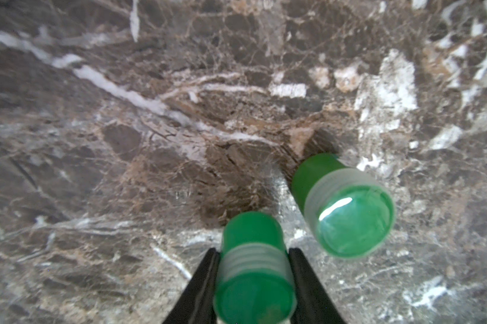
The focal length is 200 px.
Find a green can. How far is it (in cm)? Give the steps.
Pixel: (345, 204)
Edges: (307, 223), (378, 182)
Span in the image = sqrt((378 - 307)**2 + (223 - 182)**2) = 82 px
Real span ~ 3.2 cm
Distance from the camera = focal length * real span / span in the image = 200 * 3.2 / 82 = 7.8 cm
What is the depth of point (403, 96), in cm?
10.0
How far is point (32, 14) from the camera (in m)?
0.08
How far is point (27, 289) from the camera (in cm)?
11.1
